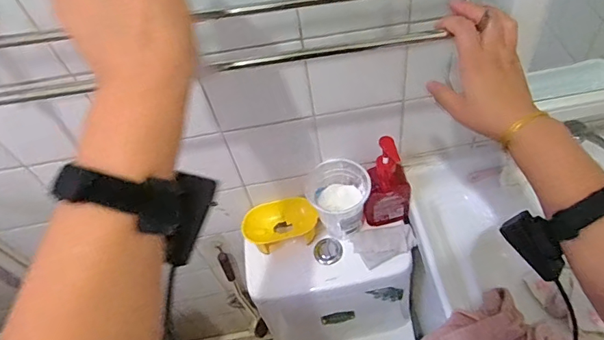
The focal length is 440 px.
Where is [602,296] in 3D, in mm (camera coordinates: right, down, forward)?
(273, 115, 369)

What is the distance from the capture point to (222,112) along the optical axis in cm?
73.2

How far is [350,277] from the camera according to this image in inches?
35.48

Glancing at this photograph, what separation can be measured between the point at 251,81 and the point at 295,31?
0.113 m

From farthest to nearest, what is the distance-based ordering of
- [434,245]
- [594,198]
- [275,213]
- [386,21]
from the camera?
[275,213] → [434,245] → [386,21] → [594,198]

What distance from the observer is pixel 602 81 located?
1.048 meters

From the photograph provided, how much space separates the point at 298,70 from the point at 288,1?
0.120 m

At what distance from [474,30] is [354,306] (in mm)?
828

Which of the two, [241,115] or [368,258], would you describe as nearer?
[241,115]

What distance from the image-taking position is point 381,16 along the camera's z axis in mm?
623

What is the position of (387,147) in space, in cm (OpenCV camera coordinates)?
(15.2, -3.9, 76.6)

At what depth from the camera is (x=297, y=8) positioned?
0.603 meters

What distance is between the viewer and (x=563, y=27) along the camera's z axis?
3.966 ft

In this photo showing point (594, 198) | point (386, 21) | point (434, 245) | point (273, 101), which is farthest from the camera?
point (434, 245)

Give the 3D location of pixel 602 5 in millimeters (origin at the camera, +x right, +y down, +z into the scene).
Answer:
(748, -411, 1032)

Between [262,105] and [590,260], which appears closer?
[590,260]

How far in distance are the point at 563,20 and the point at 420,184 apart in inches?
29.51

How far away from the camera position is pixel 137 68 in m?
0.305

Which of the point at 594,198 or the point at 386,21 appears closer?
the point at 594,198

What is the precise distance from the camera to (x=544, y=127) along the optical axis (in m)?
0.410

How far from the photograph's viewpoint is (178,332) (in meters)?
1.533

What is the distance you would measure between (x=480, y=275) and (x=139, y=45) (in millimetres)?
795

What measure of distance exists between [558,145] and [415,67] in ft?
1.102
